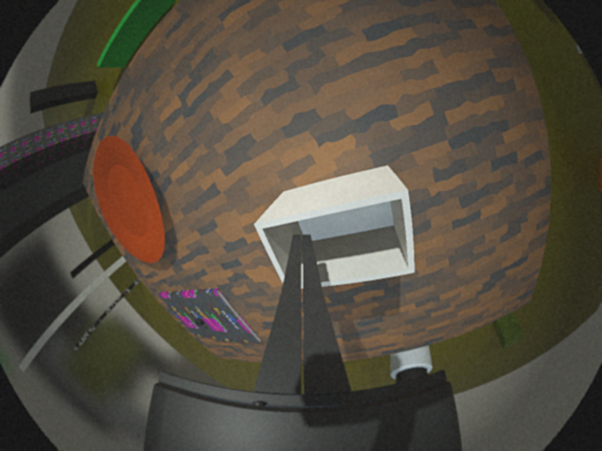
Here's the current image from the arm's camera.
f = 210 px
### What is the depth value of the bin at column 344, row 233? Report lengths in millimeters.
209 mm.

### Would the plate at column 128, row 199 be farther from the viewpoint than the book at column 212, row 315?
No

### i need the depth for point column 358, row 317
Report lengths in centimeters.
Estimated at 27 cm.

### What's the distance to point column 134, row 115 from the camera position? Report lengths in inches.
Its depth is about 8 in.

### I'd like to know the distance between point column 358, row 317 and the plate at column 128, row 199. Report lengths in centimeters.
That's roughly 42 cm.

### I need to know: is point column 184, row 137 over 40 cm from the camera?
No

